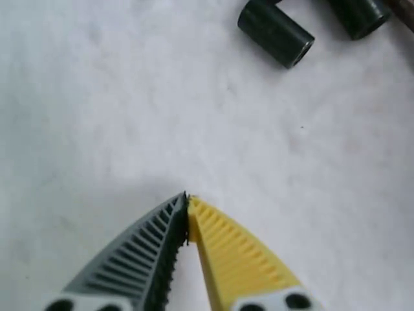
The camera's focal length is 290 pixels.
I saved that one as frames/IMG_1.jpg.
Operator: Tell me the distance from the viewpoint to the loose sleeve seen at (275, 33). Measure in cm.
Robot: 12.6
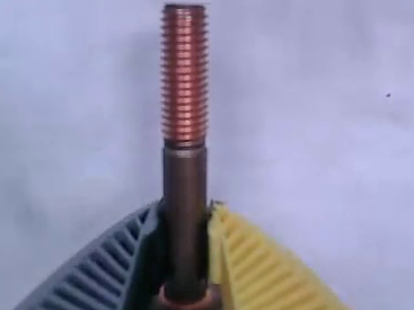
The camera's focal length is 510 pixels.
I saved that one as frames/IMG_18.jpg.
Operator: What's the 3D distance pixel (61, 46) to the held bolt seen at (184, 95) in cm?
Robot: 3.9
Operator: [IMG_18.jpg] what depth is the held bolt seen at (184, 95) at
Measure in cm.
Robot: 10.7
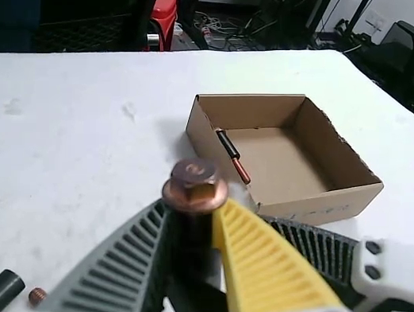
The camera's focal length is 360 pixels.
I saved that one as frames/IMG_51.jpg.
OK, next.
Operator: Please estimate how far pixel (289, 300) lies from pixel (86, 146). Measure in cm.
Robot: 24.7
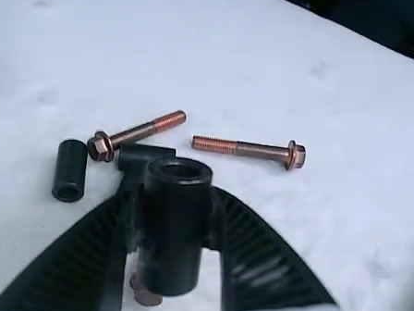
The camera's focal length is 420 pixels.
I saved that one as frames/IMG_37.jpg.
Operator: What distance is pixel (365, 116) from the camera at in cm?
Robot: 31.1
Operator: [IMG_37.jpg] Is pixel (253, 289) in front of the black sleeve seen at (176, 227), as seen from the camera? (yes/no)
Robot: Yes
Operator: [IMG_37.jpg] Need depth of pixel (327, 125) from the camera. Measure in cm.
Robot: 29.7
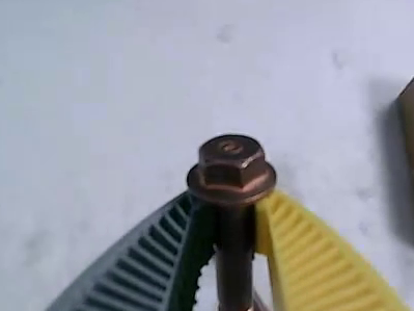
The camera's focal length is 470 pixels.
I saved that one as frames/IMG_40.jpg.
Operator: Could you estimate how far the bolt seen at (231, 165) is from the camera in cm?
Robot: 11.1
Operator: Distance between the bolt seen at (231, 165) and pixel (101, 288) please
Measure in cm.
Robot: 3.8
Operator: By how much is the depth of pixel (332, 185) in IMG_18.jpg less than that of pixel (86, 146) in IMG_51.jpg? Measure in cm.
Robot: 15.9
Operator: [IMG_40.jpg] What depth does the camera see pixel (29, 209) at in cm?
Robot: 30.8
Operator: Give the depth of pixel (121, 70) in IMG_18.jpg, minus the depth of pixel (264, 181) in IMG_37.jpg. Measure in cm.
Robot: -12.7
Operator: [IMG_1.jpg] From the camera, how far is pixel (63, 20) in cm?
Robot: 14.9
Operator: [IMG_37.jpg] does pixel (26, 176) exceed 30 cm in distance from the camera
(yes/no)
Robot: No
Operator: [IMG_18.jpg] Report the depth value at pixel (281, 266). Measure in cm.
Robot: 10.7
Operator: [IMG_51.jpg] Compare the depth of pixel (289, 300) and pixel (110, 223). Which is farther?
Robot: pixel (110, 223)
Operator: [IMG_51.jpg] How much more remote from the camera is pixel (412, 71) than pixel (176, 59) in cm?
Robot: 99.6
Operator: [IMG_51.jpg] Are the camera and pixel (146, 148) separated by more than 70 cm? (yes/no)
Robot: No
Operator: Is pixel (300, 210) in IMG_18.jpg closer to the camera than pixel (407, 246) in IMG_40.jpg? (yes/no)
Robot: Yes
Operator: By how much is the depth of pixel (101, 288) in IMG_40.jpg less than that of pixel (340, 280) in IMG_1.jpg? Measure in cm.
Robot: 3.5
